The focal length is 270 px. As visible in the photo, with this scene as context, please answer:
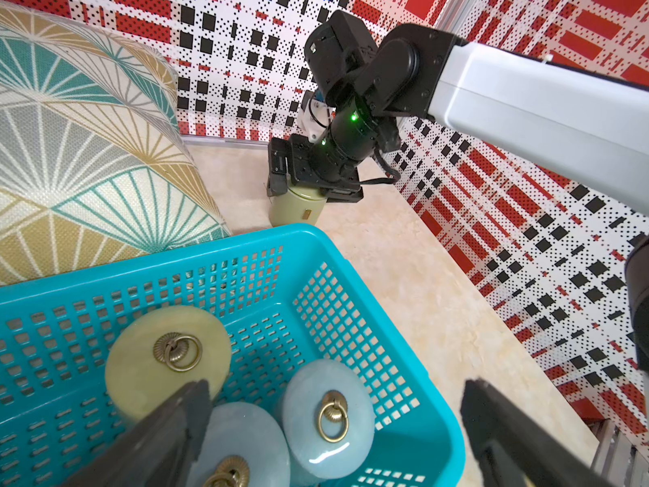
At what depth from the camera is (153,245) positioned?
0.762ft

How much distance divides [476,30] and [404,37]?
513 millimetres

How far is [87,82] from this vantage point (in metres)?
0.250

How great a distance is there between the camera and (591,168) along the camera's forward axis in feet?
0.562

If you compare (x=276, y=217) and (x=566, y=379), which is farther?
(x=566, y=379)

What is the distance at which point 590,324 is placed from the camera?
0.484m

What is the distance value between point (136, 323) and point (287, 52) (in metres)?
0.512

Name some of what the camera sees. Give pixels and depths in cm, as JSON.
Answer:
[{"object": "pale-green tea canister", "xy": [297, 206], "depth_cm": 40.4}]

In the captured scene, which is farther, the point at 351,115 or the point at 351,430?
the point at 351,115

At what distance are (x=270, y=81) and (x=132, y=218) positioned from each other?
44.2 cm

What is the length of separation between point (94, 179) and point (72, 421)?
184 mm

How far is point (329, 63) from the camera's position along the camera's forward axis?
0.282m

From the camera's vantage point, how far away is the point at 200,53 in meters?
0.465

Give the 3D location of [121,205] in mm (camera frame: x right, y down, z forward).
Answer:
(-155, -28, 215)

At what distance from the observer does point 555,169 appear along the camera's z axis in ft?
0.610

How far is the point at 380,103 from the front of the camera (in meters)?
0.242

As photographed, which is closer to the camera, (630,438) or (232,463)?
(232,463)

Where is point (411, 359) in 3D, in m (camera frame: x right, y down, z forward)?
(0.085, 0.105, 0.263)
